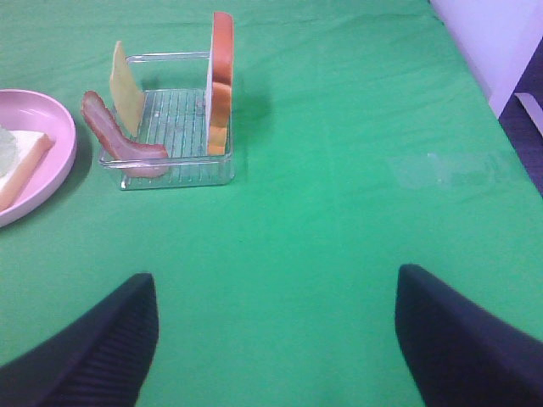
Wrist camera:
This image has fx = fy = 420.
**Question:** What's the remaining forward stroke to the cheese slice located at (32, 143)?
**Answer:** 36.6 cm.

**Question:** how far ahead along the gripper direction is the green cloth located at (377, 164)
**Answer:** 35.9 cm.

**Question:** Please report the left/right offset of the green cloth located at (377, 164) from the gripper.
**Answer:** Right by 12.9 cm.

**Question:** fingers to the bacon strip located at (121, 147) how far
**Answer:** 37.9 cm.

**Question:** How far do the fingertips need to slide left or right to match up with the cheese slice located at (32, 143)?
**Answer:** Left by 25.7 cm.

